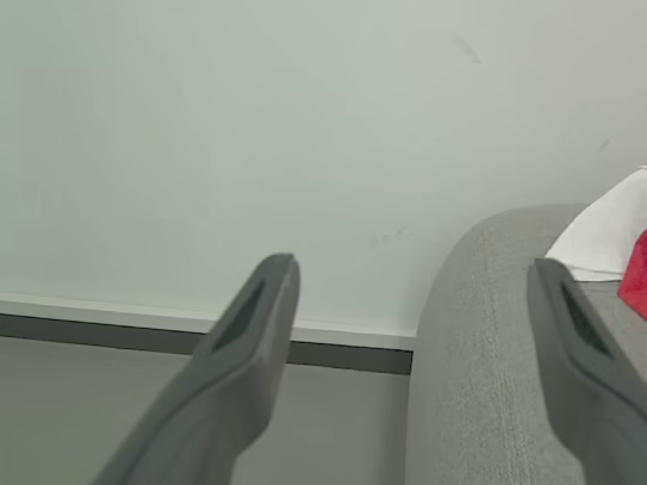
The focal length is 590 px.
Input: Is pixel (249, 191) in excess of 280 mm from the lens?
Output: Yes
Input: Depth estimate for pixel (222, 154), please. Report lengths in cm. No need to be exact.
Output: 67 cm
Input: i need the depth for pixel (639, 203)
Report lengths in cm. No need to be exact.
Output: 38 cm
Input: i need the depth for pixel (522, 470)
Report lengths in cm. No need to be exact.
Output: 27 cm
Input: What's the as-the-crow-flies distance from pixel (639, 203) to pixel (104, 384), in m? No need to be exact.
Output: 0.67 m
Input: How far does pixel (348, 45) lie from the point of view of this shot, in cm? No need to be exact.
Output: 59 cm
